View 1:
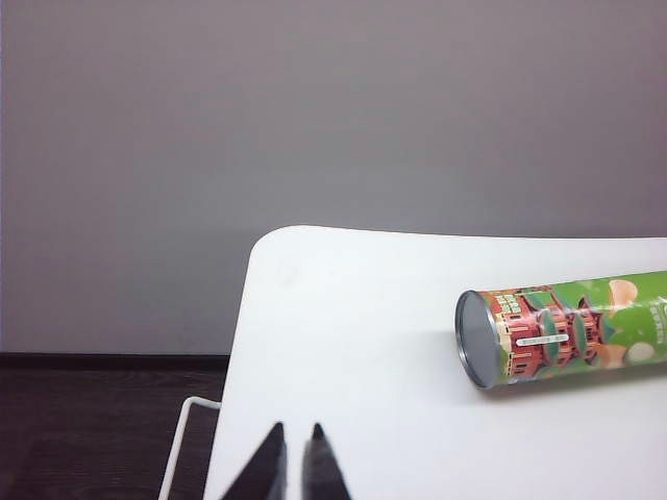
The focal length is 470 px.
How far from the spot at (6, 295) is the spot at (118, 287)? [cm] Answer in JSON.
{"result_cm": 25.9}
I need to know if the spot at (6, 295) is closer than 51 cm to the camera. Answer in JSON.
{"result": false}
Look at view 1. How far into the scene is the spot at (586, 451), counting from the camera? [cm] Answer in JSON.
{"result_cm": 30.3}
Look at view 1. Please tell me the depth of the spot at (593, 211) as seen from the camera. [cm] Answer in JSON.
{"result_cm": 89.1}
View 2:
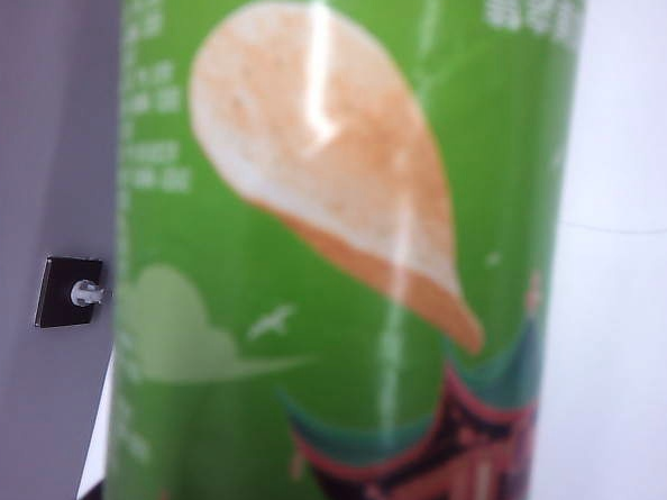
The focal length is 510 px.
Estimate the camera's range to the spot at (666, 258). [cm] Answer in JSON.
{"result_cm": 19.2}
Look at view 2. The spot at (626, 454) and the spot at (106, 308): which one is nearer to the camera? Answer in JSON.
{"result": "spot at (626, 454)"}
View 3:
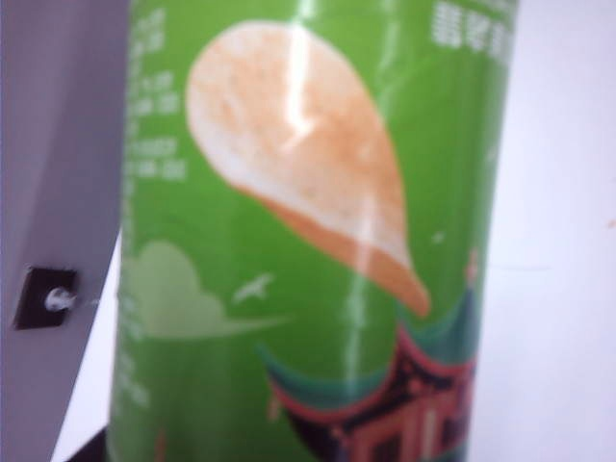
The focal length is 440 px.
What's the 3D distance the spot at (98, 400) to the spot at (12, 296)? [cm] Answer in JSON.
{"result_cm": 45.3}
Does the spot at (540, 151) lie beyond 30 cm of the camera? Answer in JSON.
{"result": false}
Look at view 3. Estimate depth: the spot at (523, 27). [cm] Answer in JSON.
{"result_cm": 23.9}
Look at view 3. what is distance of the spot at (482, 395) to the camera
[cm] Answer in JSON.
{"result_cm": 21.3}
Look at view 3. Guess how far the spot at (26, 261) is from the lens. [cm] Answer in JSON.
{"result_cm": 61.8}
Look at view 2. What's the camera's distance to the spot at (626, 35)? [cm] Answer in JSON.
{"result_cm": 20.2}
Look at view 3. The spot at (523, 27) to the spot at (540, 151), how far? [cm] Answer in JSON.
{"result_cm": 7.1}
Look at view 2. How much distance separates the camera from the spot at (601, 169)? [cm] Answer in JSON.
{"result_cm": 20.2}
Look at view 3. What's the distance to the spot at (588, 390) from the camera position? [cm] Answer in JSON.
{"result_cm": 20.4}
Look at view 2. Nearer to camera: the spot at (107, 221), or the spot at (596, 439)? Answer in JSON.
{"result": "spot at (596, 439)"}
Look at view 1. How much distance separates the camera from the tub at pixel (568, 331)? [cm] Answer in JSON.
{"result_cm": 30.3}
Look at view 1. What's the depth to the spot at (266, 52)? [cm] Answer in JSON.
{"result_cm": 71.5}
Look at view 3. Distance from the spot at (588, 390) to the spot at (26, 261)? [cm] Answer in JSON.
{"result_cm": 67.6}
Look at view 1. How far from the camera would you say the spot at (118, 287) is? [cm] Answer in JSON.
{"result_cm": 102.5}
